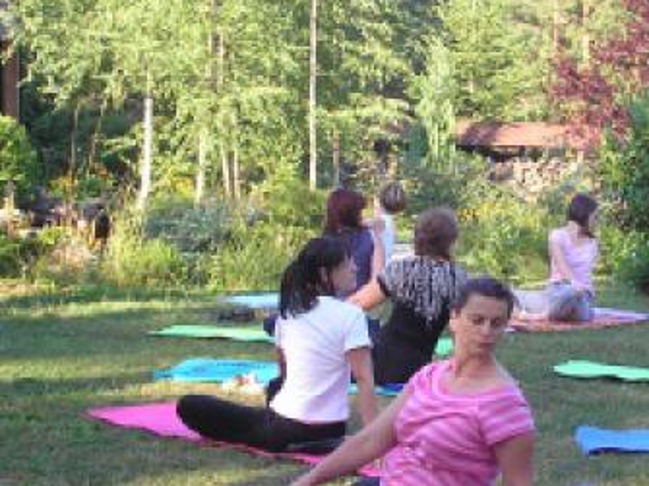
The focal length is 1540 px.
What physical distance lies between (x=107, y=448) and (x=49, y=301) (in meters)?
7.18

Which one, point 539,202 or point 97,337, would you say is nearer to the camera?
point 97,337

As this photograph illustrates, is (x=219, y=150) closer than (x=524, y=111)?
Yes

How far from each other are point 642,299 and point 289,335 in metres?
9.47

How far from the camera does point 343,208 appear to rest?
414 inches

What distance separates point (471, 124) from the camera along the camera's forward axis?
4479 centimetres

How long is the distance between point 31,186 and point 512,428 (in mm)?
17416

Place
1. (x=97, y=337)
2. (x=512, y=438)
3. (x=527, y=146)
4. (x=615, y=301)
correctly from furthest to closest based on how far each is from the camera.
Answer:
(x=527, y=146) > (x=615, y=301) > (x=97, y=337) > (x=512, y=438)

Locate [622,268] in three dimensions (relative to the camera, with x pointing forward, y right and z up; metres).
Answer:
(16.63, 3.25, -0.27)

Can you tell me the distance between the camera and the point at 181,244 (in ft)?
59.1

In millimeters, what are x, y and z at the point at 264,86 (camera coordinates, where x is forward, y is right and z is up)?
(28009, -1063, 2812)

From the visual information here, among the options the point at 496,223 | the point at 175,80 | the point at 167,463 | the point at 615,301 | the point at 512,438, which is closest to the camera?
the point at 512,438

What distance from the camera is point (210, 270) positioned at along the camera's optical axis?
1708cm

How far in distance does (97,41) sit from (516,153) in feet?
53.5

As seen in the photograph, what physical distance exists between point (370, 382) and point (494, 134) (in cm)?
3646

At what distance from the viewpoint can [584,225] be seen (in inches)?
553

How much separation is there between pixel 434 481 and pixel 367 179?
1071 inches

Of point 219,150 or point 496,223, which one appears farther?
point 219,150

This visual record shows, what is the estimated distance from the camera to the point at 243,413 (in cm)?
779

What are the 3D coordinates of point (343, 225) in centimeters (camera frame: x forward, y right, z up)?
(1062, 13, 12)

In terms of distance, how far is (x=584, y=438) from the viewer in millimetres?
8149

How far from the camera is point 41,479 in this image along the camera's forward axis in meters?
7.14

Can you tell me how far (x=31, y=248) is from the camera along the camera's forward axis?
53.7 ft
